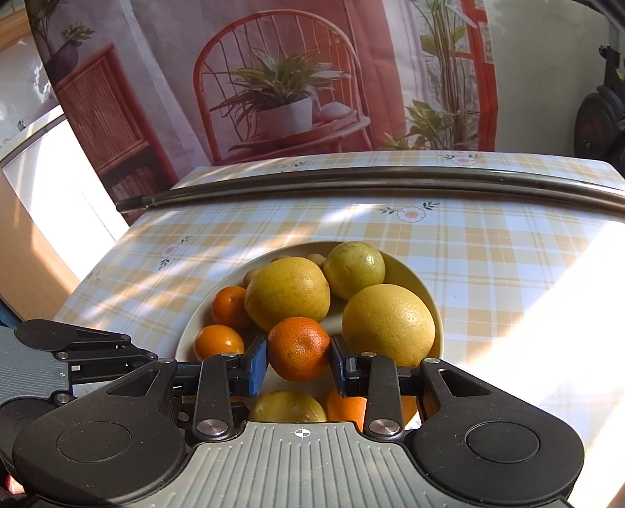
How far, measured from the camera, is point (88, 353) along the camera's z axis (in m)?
0.141

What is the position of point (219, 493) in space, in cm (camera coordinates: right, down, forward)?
(-1.4, 3.8, 3.8)

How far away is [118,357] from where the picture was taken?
6.02 inches

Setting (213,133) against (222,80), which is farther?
(213,133)

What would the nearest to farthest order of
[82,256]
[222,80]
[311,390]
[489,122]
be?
[311,390]
[222,80]
[489,122]
[82,256]

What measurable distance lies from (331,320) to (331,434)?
17.4 cm

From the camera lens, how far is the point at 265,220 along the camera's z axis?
370mm

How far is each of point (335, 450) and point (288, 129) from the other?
74.2cm

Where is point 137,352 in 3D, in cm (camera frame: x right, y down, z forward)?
(-10.8, 5.3, 16.7)

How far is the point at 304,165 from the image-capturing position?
475 millimetres

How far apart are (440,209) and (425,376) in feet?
0.864

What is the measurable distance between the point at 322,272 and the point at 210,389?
0.165 metres

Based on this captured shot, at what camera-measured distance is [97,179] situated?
0.623 meters

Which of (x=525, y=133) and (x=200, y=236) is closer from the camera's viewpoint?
(x=200, y=236)

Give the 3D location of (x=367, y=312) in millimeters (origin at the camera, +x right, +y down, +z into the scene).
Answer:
(39, 22, 166)

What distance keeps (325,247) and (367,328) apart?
0.115 meters

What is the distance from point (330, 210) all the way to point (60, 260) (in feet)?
3.888

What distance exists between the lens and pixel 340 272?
0.213 meters

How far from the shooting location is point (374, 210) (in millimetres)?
325

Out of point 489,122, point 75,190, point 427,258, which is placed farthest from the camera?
point 75,190

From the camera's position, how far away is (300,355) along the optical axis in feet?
0.429

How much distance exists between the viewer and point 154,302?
318 mm

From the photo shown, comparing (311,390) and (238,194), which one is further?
(238,194)
